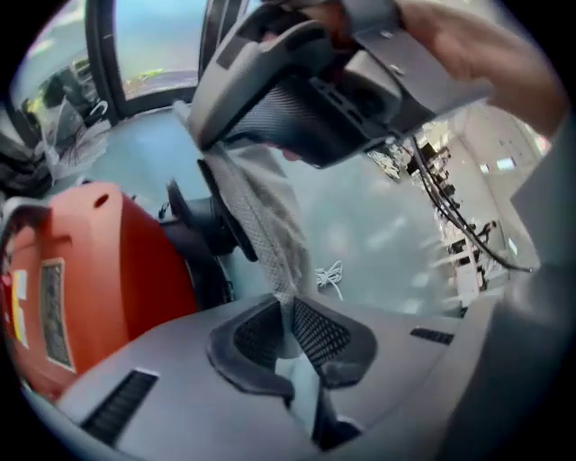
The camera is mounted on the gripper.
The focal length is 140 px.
The nearer to the camera, of pixel (191, 156) and pixel (328, 187), is pixel (191, 156).
Between pixel (353, 176) and pixel (366, 129), the one closer to the camera is pixel (366, 129).
In this image, the depth of pixel (324, 157) is roughly 96 millimetres.
Depth-wise, of pixel (303, 168) and pixel (296, 116), the nearer is pixel (296, 116).
